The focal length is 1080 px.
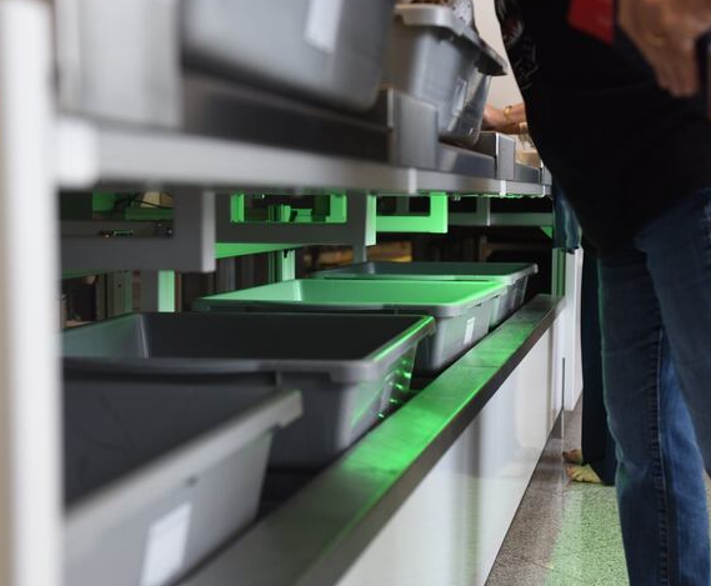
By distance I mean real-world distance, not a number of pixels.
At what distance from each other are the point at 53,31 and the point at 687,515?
1157 mm

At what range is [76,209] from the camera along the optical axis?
217cm

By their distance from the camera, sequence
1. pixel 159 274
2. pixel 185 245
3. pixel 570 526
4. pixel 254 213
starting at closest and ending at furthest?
pixel 185 245, pixel 159 274, pixel 570 526, pixel 254 213

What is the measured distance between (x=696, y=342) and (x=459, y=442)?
1.50 feet

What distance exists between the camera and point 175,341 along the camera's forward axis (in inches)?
68.5

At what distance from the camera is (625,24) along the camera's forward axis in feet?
3.54

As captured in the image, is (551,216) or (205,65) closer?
(205,65)

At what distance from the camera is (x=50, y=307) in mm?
567

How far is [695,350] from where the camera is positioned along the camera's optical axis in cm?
132

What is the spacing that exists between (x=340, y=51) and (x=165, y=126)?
349 mm

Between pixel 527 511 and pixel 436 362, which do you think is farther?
pixel 527 511

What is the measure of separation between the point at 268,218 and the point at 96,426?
7.07ft

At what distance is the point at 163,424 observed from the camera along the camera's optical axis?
114 centimetres

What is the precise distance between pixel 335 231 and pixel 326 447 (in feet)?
3.30

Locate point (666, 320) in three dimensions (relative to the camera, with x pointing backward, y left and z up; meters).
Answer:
(-1.37, -0.39, -0.03)

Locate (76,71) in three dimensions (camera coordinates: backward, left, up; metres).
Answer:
(-0.56, 0.14, 0.11)

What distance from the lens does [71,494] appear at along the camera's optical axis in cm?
115

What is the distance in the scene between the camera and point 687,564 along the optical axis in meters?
1.65

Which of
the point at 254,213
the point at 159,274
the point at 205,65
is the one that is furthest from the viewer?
the point at 254,213

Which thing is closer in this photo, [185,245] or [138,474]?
[138,474]

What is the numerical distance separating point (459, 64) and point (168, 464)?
3.43 ft

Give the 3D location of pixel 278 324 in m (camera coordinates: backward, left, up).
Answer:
(-1.79, 0.13, -0.05)

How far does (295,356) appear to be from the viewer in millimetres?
1804
